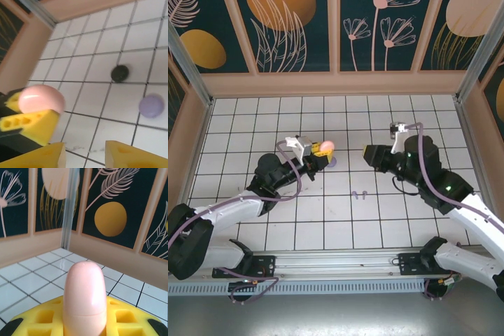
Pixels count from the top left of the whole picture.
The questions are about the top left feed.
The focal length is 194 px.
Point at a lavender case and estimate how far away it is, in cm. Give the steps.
Pixel: (151, 106)
Endpoints: (140, 113), (162, 98)
Size in the image = sqrt((162 - 140)**2 + (113 - 98)**2) = 27 px
Physical size ~ 5.6 cm
Distance = focal length * physical size / size in the image = 194 * 5.6 / 27 = 40.2 cm
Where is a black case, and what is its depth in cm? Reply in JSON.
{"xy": [120, 73], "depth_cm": 49.1}
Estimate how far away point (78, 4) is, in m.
0.784
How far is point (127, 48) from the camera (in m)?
0.544
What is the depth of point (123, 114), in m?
0.448
